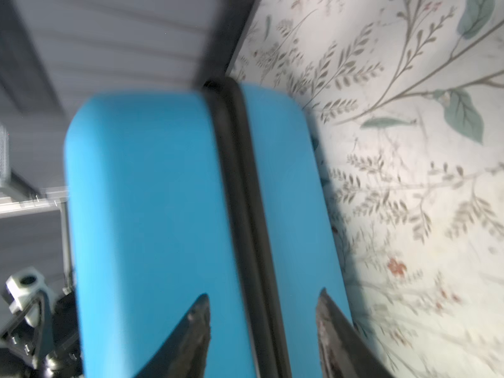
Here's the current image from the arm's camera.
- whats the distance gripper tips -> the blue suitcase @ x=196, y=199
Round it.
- 7 cm
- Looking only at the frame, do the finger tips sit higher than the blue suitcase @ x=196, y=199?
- no
